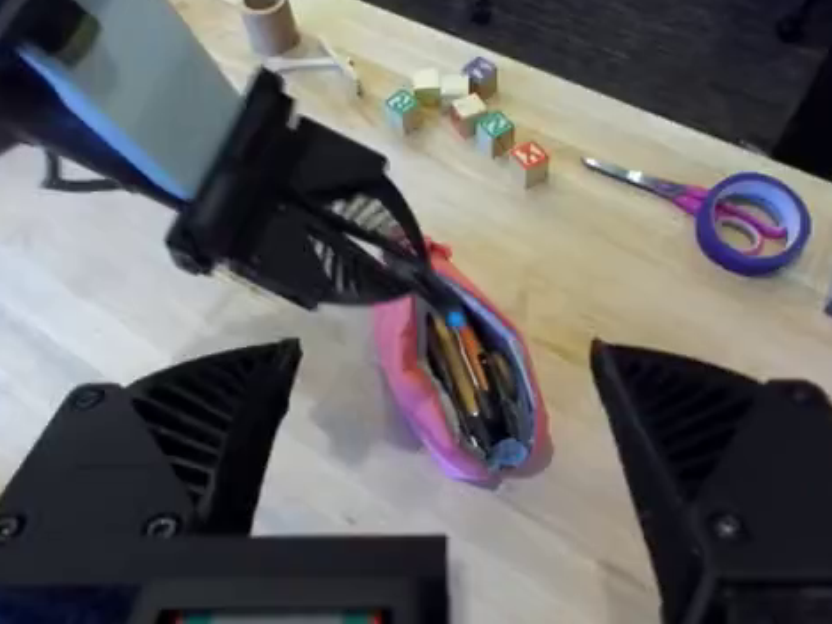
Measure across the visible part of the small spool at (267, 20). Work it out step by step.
True size ≈ 5.6 cm
Edge pixels: (245, 27), (291, 13)
Size in pixels = √((291 - 245)² + (27 - 13)²) = 48 px
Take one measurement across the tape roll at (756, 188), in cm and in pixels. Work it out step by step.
True size ≈ 10.2 cm
Edge pixels: (725, 269), (780, 181)
Size in pixels = √((780 - 725)² + (269 - 181)²) = 104 px
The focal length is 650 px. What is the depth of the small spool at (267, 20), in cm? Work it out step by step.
Distance = focal length · true size / size in pixels = 650 · 5.6 / 48 = 75.8 cm
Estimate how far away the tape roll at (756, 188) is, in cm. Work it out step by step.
Distance = focal length · true size / size in pixels = 650 · 10.2 / 104 = 63.7 cm
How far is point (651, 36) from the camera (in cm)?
208.7
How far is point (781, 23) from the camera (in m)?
2.040
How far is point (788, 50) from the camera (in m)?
2.028
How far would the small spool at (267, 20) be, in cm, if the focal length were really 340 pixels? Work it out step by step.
Distance = focal length · true size / size in pixels = 340 · 5.6 / 48 = 39.7 cm
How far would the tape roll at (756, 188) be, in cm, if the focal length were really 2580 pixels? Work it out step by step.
Distance = focal length · true size / size in pixels = 2580 · 10.2 / 104 = 253.0 cm
